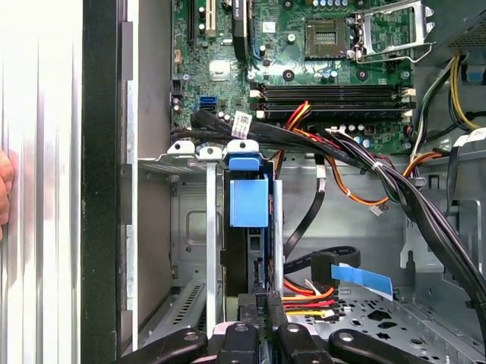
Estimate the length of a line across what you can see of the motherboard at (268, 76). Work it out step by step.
True size ≈ 24.3 cm
Endpoints: (172, 76), (411, 76)
Size in pixels = 411 - 172 = 239 px
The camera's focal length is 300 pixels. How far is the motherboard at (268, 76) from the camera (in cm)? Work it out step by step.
Distance = focal length × true size / size in pixels = 300 × 24.3 / 239 = 30.5 cm
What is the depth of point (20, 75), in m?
0.334
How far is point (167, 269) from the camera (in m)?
0.292
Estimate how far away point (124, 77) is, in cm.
15.7
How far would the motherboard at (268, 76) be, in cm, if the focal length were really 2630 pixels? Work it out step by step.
Distance = focal length × true size / size in pixels = 2630 × 24.3 / 239 = 267.4 cm
